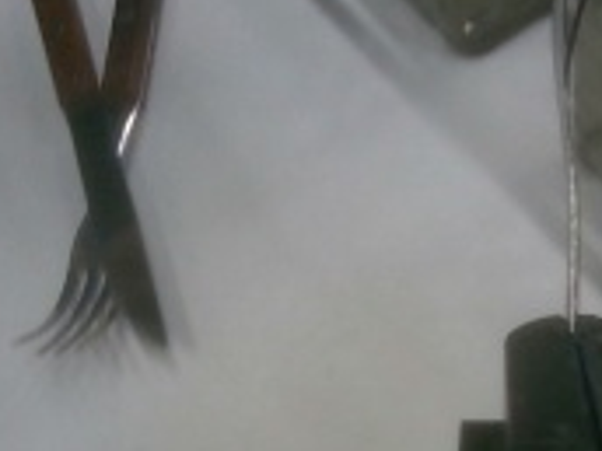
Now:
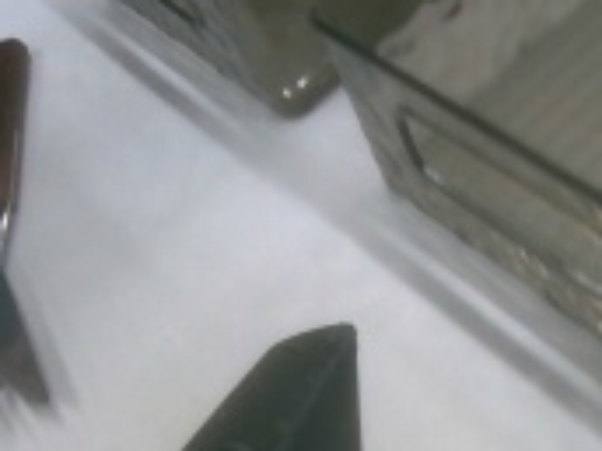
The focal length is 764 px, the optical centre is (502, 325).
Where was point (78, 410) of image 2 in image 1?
[194, 356]
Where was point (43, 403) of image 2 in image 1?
[158, 342]
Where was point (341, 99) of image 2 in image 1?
[535, 43]
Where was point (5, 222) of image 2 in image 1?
[131, 121]
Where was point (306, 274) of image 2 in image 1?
[470, 246]
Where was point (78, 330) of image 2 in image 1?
[203, 263]
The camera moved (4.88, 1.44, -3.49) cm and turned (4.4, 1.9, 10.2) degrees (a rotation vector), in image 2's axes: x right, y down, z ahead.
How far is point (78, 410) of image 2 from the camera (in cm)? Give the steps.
In image 1: (194, 356)
Lens distortion: small
With the camera's turn undone = (194, 356) rotated by (-4.4, -1.9, -10.2) degrees = (177, 473)
Shift in x = 177 - 78 = 99 px
Pixels from centre = 177 - 502 = -325 px
Depth = (focal length * move right - pixels from centre * move ahead) / shift = (764 * 4.88 - (-325) * (-3.49)) / 99 = (3728.32 - 1134.25) / 99 = 2594.07 / 99 = 26.2 cm
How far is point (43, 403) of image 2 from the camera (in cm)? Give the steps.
In image 1: (158, 342)
Lens distortion: small
With the camera's turn undone = (158, 342) rotated by (-4.4, -1.9, -10.2) degrees = (138, 466)
Shift in x = 138 - 43 = 95 px
Pixels from centre = 138 - 502 = -364 px
Depth = (focal length * move right - pixels from centre * move ahead) / shift = (764 * 4.88 - (-364) * (-3.49)) / 95 = (3728.32 - 1270.36) / 95 = 2457.96 / 95 = 25.9 cm
